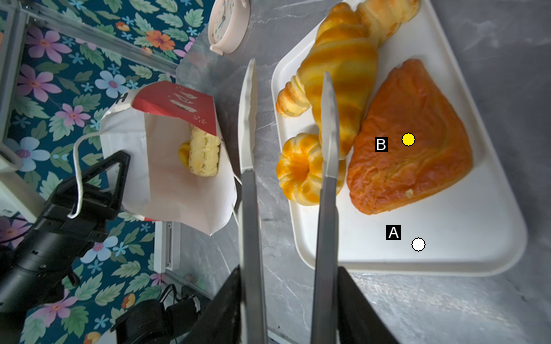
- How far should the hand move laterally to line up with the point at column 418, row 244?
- Right by 12.6 cm
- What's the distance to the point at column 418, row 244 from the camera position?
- 18.6 cm
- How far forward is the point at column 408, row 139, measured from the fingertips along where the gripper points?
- 8.8 cm
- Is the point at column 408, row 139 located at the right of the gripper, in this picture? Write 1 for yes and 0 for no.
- 1
